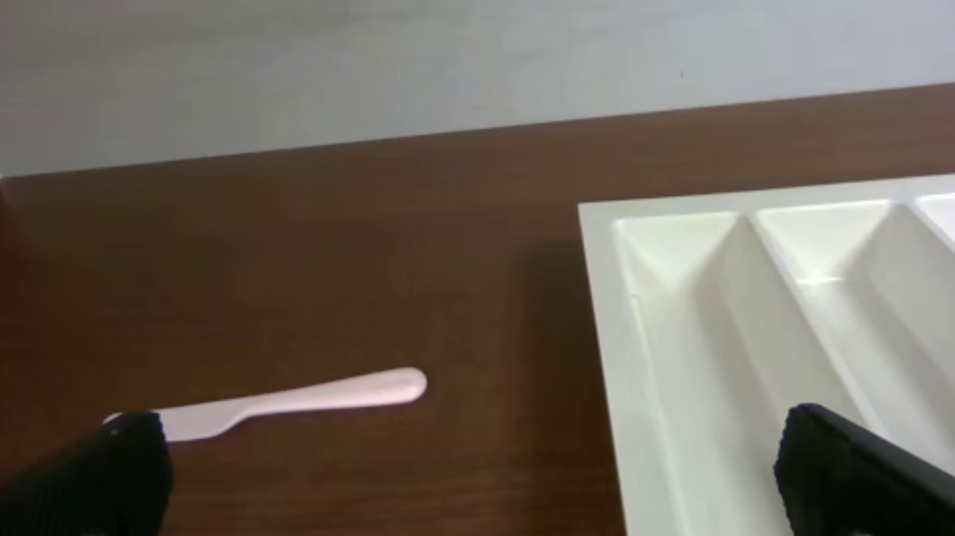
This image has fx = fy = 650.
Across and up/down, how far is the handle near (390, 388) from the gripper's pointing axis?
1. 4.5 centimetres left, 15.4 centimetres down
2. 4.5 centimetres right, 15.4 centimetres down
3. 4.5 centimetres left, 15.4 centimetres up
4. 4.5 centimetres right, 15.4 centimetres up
1. 4.5 centimetres left, 15.4 centimetres down
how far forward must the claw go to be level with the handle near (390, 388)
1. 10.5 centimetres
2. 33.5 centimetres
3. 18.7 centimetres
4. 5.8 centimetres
3. 18.7 centimetres
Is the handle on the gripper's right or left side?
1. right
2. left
2. left
